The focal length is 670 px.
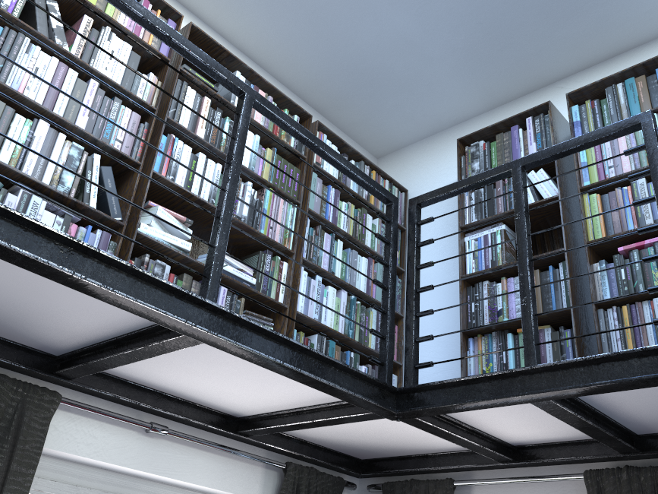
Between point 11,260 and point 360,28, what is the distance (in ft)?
8.30

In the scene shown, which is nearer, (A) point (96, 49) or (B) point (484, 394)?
(B) point (484, 394)

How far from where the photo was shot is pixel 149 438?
2.75 meters

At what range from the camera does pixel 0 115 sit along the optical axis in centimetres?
234

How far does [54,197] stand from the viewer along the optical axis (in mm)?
2428

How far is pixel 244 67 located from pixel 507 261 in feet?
5.34

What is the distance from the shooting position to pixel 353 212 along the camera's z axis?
379cm

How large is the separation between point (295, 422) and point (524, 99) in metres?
2.36

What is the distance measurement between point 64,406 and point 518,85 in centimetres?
293

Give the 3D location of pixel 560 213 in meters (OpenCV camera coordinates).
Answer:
(1.07, -0.16, 3.11)

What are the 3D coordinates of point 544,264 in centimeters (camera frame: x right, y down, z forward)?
(101, 8, 316)

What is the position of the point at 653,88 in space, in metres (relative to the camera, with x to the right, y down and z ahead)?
(1.50, -0.73, 3.09)

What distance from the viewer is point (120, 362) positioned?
7.35 feet

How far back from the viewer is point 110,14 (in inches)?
111

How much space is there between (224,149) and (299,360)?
131 centimetres

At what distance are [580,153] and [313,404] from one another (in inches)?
67.6

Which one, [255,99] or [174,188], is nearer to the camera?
[255,99]

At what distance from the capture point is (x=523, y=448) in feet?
9.96

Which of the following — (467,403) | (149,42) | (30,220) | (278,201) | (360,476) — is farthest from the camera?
(360,476)

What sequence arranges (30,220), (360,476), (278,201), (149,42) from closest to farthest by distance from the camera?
(30,220) → (149,42) → (278,201) → (360,476)

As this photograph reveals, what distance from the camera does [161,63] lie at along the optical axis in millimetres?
2998

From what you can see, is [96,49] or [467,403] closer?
[467,403]

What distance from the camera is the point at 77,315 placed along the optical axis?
208 centimetres
